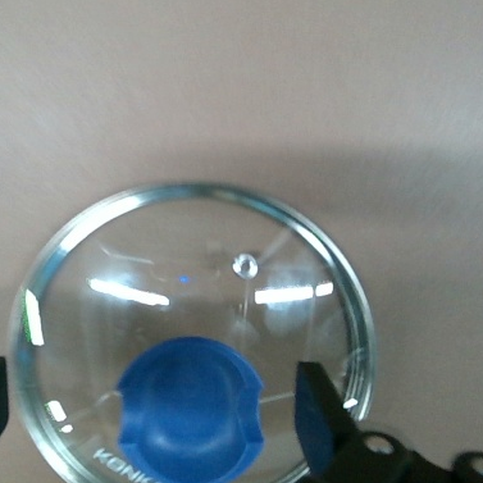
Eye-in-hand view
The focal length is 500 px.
the knob located at <191, 410> forward distance from tips along the gripper's axis (cm): 1.6
the knob located at <191, 410> lateral side vs the fingertips: right
Wrist-cam up/down from the tool axis toward the knob located at <191, 410>: down
